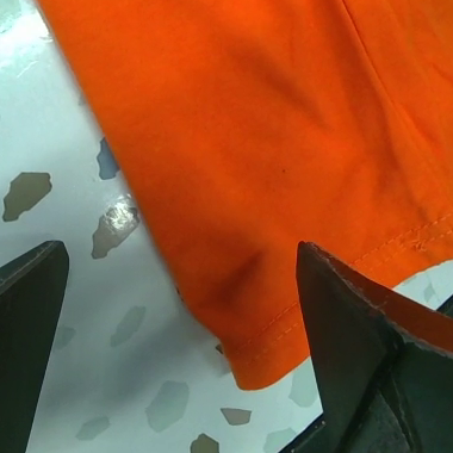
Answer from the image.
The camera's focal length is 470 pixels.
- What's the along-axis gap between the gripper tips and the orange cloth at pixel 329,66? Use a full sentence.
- The gripper's remaining advance to be level with the orange cloth at pixel 329,66 is 67 mm.
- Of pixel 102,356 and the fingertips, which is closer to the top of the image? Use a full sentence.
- The fingertips are nearer the top of the image than pixel 102,356.
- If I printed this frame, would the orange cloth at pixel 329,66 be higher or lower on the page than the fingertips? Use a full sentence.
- In the frame, the orange cloth at pixel 329,66 appears higher than the fingertips.
